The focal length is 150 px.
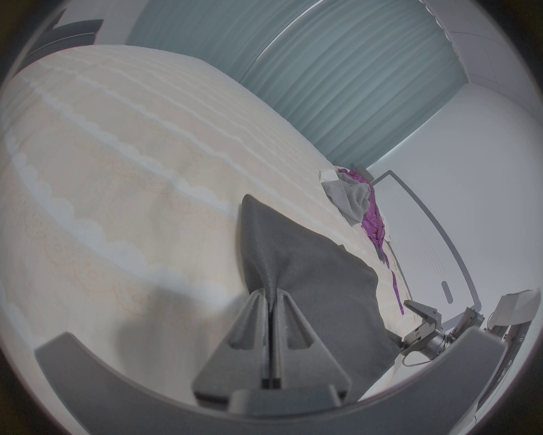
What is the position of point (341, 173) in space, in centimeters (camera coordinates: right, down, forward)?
(28.2, -17.9, 54.4)

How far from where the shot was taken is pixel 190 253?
93mm

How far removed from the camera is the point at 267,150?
0.982 ft

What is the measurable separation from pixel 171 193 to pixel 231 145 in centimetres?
13.9

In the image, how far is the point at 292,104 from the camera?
1.198m

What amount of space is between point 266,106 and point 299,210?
0.921m

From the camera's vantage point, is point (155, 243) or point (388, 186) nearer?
point (155, 243)

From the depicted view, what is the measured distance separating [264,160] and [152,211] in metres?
0.207

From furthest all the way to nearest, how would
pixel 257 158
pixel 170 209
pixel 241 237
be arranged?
pixel 257 158 → pixel 241 237 → pixel 170 209

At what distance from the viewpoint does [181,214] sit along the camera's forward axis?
10.2 cm

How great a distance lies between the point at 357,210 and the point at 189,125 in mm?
461

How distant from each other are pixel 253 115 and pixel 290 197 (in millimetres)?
354

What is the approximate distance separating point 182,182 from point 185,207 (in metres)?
0.027

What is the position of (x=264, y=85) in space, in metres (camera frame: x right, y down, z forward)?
(-0.069, -1.235, 1.083)

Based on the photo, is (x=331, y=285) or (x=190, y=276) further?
(x=331, y=285)

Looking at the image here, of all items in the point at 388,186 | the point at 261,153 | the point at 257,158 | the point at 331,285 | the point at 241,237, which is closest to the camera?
the point at 241,237

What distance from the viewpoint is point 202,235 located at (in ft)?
0.350

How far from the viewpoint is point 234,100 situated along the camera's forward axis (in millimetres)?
399

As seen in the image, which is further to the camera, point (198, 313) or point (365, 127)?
point (365, 127)

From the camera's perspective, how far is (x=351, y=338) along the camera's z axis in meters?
0.129

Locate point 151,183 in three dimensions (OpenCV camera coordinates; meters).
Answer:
(-0.096, -0.028, 0.096)

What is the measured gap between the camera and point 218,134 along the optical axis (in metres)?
0.201

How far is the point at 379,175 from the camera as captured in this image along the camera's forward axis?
1367mm
